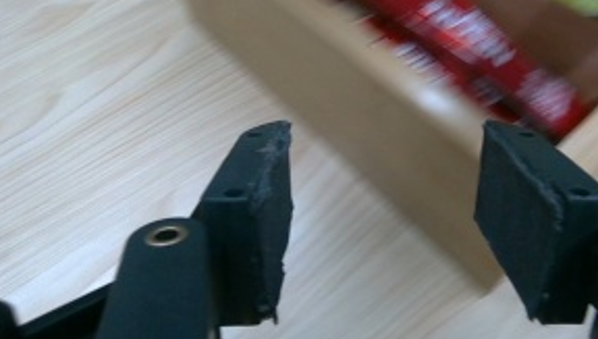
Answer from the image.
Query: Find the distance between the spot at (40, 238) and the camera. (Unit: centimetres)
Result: Roughly 21.2 cm.
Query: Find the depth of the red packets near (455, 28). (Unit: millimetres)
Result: I'd say 172 mm.
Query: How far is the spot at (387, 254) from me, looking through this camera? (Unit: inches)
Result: Depth: 7.4 in.
